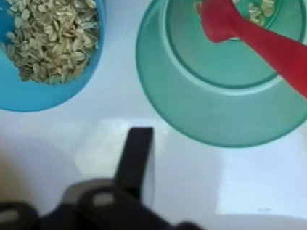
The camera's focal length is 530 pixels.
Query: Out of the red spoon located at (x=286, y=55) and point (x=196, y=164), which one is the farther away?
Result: point (x=196, y=164)
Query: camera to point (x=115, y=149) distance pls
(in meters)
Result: 0.423
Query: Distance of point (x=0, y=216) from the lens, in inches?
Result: 4.3
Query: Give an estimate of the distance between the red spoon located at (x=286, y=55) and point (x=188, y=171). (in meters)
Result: 0.203
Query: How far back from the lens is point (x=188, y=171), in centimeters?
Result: 42.5
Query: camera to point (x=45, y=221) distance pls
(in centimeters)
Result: 11.7
